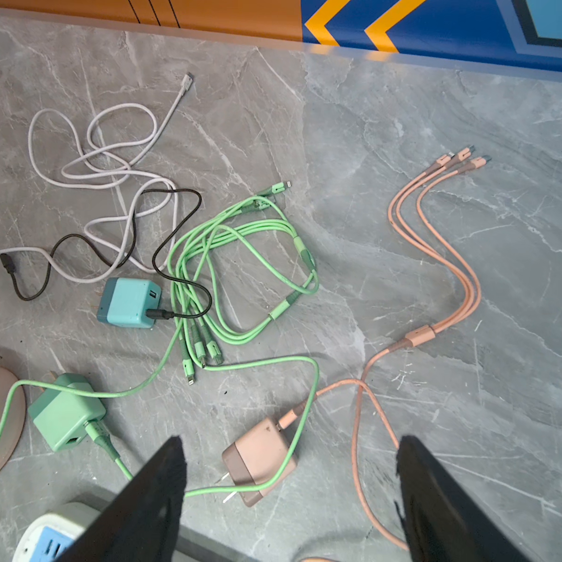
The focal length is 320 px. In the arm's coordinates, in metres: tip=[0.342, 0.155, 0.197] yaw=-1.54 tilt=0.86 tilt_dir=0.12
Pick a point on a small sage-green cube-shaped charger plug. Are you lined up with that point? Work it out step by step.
Small sage-green cube-shaped charger plug: pixel (59, 412)
Spot straight below the gripper: (312, 424)
Offset right in the image ~ -0.208 m
Offset up in the image ~ 0.010 m
Image right, in the arm's axes = (cos(yaw), sin(yaw)) = (cos(-1.54), sin(-1.54)) = (0.031, -1.000)
Image up, in the arm's axes = (-sin(yaw), cos(yaw)) = (1.000, 0.031)
Move = offset right * image right + offset up * image up = -0.208 * (0.031, -1.000) + 0.010 * (1.000, 0.031) = (0.004, 0.208) m
Target = tip + move = (0.342, 0.155) + (0.004, 0.208) = (0.346, 0.363) m
Length of the move = sqrt(0.004**2 + 0.208**2) = 0.208 m
Lined up (within 0.02 m)? 0.208 >= 0.02, so no
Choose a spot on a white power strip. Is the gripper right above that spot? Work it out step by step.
White power strip: pixel (56, 528)
Spot straight below the gripper: (312, 424)
Offset right in the image ~ -0.189 m
Offset up in the image ~ -0.063 m
Image right, in the arm's axes = (cos(yaw), sin(yaw)) = (cos(-1.54), sin(-1.54)) = (0.031, -1.000)
Image up, in the arm's axes = (-sin(yaw), cos(yaw)) = (1.000, 0.031)
Move = offset right * image right + offset up * image up = -0.189 * (0.031, -1.000) + (-0.063) * (1.000, 0.031) = (-0.069, 0.187) m
Target = tip + move = (0.342, 0.155) + (-0.069, 0.187) = (0.273, 0.342) m
Length of the move = sqrt((-0.069)**2 + 0.187**2) = 0.199 m
Lined up (within 0.02 m)? 0.199 >= 0.02, so no
